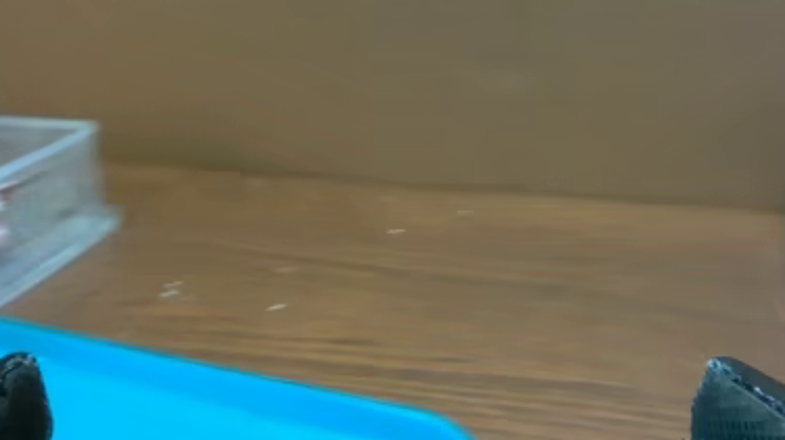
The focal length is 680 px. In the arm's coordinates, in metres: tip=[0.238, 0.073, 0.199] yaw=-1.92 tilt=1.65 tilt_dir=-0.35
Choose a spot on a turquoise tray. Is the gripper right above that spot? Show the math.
Turquoise tray: pixel (168, 428)
Where the gripper would land: below the picture
Gap right in the picture: about -0.139 m
Gap up in the picture: about 0.236 m
Picture right, in the arm's axes = (cos(yaw), sin(yaw)) = (cos(-1.92), sin(-1.92)) = (-0.342, -0.940)
Picture up, in the arm's axes = (-sin(yaw), cos(yaw)) = (0.940, -0.342)
Move = gap right * picture right + gap up * picture up = -0.139 * (-0.342, -0.940) + 0.236 * (0.940, -0.342) = (0.269, 0.050) m
New position = tip + move = (0.238, 0.073) + (0.269, 0.050) = (0.507, 0.123) m
Length of the move = sqrt(0.269^2 + 0.050^2) = 0.274 m
Lined up (within 0.02 m)? 0.274 >= 0.02, so no
